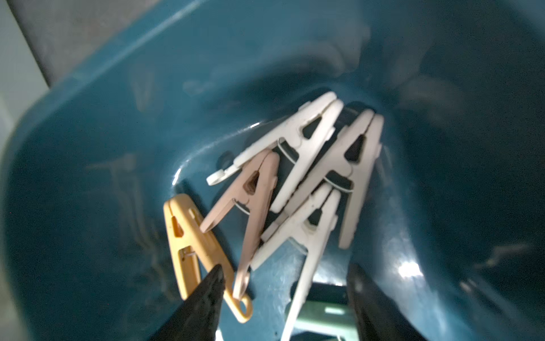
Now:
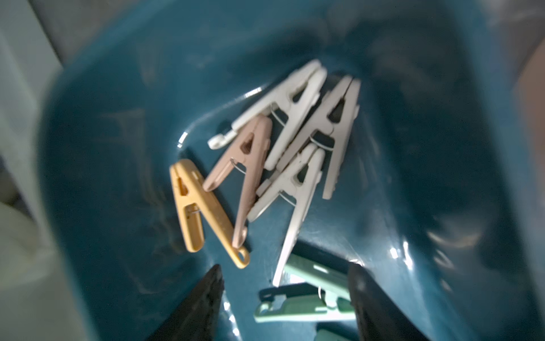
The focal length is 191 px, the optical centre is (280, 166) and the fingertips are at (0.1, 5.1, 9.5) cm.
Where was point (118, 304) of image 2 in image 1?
out of view
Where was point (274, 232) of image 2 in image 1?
[282, 278]
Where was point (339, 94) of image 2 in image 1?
[359, 131]
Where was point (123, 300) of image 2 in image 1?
out of view
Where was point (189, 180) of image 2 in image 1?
[185, 219]
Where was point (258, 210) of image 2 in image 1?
[263, 258]
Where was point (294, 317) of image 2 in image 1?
out of view
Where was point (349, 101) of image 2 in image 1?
[371, 139]
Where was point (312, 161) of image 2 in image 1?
[326, 205]
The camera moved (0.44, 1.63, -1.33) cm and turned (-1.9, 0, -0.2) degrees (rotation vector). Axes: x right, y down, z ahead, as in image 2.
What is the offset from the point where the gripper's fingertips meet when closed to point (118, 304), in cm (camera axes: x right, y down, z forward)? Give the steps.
Match in image 1: out of view, so can't triangulate
Depth by eye ≈ 9.7 cm
Right of the camera ≈ -8.3 cm
Down from the camera ≈ 6.6 cm
From the fingertips = (right, down, depth) − fingertips = (-8.3, 6.6, 9.7) − (0.1, 5.1, 9.5) = (-8.4, 1.5, 0.2) cm
Between the fingers? no
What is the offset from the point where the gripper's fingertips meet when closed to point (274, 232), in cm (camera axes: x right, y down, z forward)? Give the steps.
Match in image 1: (282, 278)
Lens distortion: small
Without the rotation = (282, 278) rotated by (1.9, 0, 0.2) degrees = (282, 270)
Disparity in y = 270 − 232 = 38 px
Pixels from centre = 270 − 166 = 104 px
Depth = (focal length × move down − pixels from centre × move ahead) / disparity = (191 × 1.63 − 104 × (-1.33)) / 38 = (311.33 − (-138.32)) / 38 = 449.65 / 38 = 11.8 cm
Right of the camera ≈ -0.4 cm
Down from the camera ≈ 3.8 cm
From the fingertips = (right, down, depth) − fingertips = (-0.4, 3.8, 11.8) − (0.1, 5.1, 9.5) = (-0.5, -1.3, 2.3) cm
Between the fingers? no
